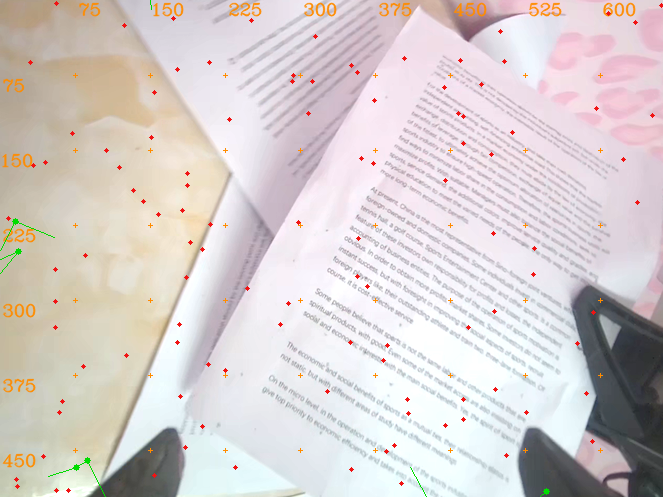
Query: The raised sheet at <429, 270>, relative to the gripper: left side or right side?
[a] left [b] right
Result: [b] right
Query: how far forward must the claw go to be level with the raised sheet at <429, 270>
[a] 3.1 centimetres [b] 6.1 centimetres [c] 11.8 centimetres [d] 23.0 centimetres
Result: [c] 11.8 centimetres
